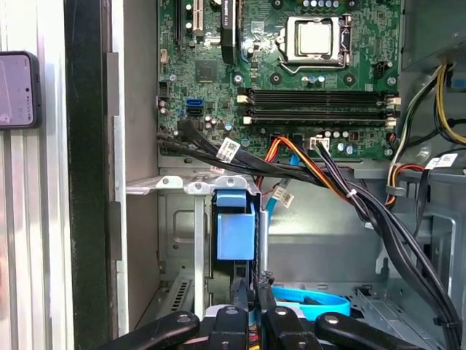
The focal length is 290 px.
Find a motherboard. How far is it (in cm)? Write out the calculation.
Location: (256, 71)
Edges: (158, 77), (397, 79)
Apparent size = √((397 - 158)² + (79 - 77)²) = 239 px
Real size ≈ 24.2 cm
Distance from the camera = focal length × real size / apparent size = 290 × 24.2 / 239 = 29.4 cm
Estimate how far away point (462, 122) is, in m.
0.303
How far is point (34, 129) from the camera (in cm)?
31.6
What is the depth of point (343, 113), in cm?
28.8
